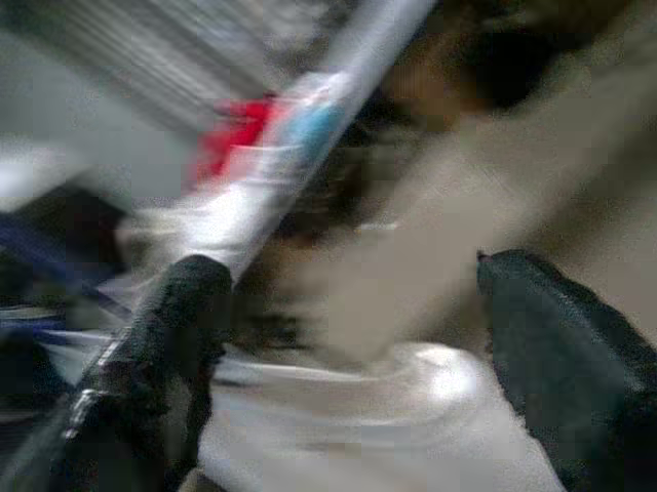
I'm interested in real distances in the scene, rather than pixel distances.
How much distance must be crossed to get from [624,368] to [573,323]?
1.0cm

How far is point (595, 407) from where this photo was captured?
0.06 metres

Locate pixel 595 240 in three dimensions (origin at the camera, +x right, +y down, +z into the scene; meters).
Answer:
(0.592, -0.006, 0.915)

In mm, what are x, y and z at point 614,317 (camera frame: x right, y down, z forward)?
(47, 12, 68)

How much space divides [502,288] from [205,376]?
0.06 m

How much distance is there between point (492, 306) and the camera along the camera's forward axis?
9.2cm

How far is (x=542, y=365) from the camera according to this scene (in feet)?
0.24

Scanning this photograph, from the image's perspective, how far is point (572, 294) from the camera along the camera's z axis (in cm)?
7.3

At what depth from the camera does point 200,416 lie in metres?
0.07

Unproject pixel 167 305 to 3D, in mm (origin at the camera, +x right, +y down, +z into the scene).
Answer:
(-28, 11, 71)

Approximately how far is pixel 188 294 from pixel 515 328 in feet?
0.21

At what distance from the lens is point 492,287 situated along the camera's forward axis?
92 mm

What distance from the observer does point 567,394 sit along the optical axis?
0.222 ft

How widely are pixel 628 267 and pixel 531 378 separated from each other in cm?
95.1

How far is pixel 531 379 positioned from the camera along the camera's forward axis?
0.254 feet

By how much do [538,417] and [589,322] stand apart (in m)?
0.02

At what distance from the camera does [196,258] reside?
9.4 cm
